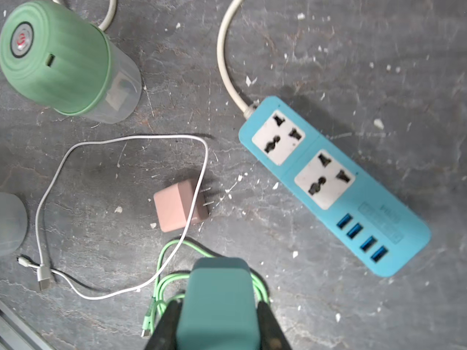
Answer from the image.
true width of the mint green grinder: 8 cm
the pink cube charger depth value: 24 cm
